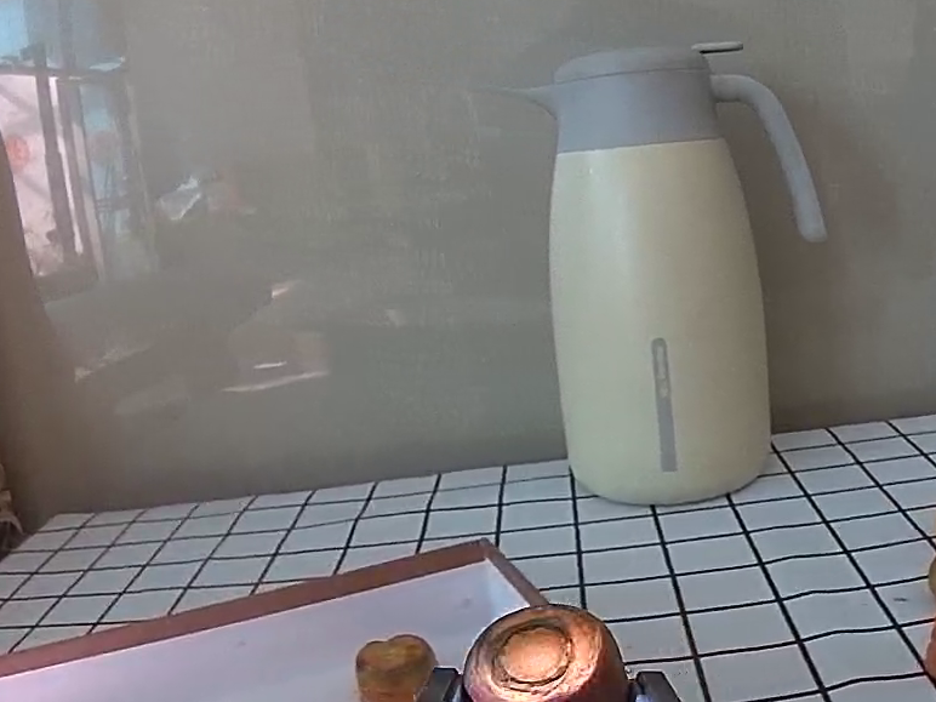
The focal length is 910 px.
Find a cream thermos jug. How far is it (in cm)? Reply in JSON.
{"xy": [654, 258], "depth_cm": 50.8}
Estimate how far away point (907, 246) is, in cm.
63.7
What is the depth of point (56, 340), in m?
0.664
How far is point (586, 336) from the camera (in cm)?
53.6
